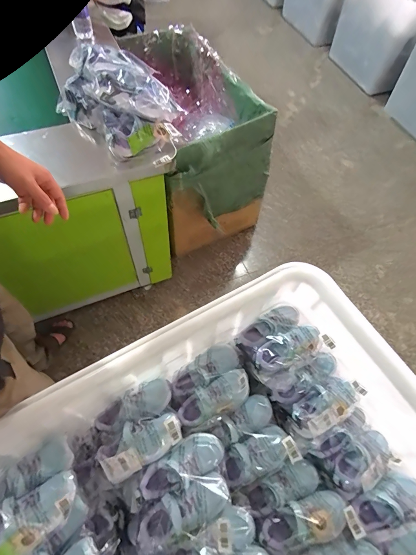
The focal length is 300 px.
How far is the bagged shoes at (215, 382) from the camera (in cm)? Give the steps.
Opposite edges: (177, 414), (244, 370)
Physical size ≈ 19.7 cm
Apparent size = sqrt((244 - 177)^2 + (414 - 370)^2) = 80 px
Distance from the camera = focal length * physical size / apparent size = 300 * 19.7 / 80 = 73.9 cm
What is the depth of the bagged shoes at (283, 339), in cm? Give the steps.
Opposite edges: (250, 371), (318, 330)
Physical size ≈ 20.5 cm
Apparent size = sqrt((318 - 250)^2 + (371 - 330)^2) = 79 px
Distance from the camera = focal length * physical size / apparent size = 300 * 20.5 / 79 = 77.8 cm
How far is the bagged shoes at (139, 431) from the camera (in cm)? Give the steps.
Opposite edges: (97, 460), (174, 412)
Physical size ≈ 20.3 cm
Apparent size = sqrt((174 - 97)^2 + (460 - 412)^2) = 91 px
Distance from the camera = focal length * physical size / apparent size = 300 * 20.3 / 91 = 66.9 cm
